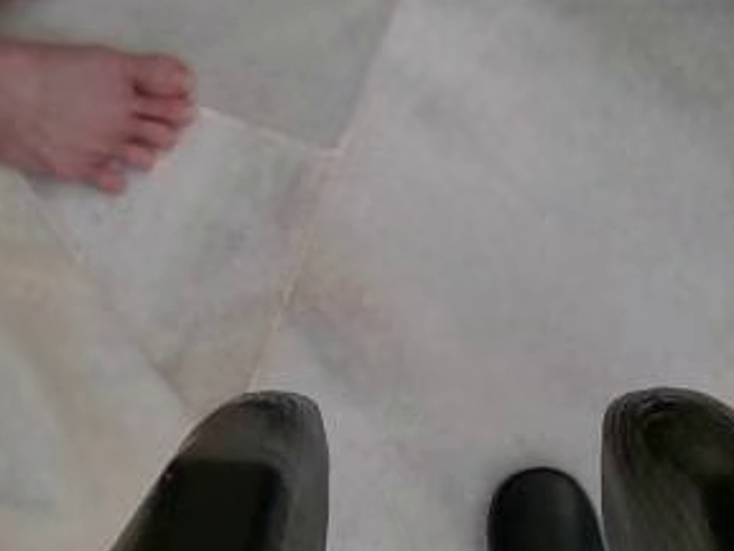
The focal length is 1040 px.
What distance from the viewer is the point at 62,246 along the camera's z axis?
2.348 feet

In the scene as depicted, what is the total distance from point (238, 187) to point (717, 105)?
31.8 cm

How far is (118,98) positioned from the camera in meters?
0.702

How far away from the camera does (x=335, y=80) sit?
2.328 ft

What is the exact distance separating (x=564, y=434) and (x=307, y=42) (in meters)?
0.313

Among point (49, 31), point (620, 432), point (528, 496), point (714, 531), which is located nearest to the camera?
point (714, 531)

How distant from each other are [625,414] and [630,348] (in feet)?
1.894

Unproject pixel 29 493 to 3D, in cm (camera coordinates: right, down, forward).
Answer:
(-22.5, 14.7, 69.2)

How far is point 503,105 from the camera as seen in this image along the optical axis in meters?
0.692

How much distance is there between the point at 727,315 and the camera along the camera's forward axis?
2.133ft

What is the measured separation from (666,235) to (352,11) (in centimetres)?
25.7

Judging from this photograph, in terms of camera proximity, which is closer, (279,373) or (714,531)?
(714,531)

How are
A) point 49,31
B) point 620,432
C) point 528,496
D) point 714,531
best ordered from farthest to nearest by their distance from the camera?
point 49,31 → point 528,496 → point 620,432 → point 714,531

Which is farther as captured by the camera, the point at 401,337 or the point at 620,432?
the point at 401,337

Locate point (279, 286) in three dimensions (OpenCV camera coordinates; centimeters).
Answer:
(-5.7, 1.0, 69.0)

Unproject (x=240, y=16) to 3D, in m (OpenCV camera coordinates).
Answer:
(-0.085, -0.174, 0.726)

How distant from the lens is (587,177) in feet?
2.221

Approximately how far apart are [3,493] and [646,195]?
0.468 meters

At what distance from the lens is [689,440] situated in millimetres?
80

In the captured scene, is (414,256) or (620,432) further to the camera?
(414,256)

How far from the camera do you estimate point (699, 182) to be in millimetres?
667

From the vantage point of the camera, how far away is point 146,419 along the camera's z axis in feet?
2.257

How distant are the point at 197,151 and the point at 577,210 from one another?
0.256m
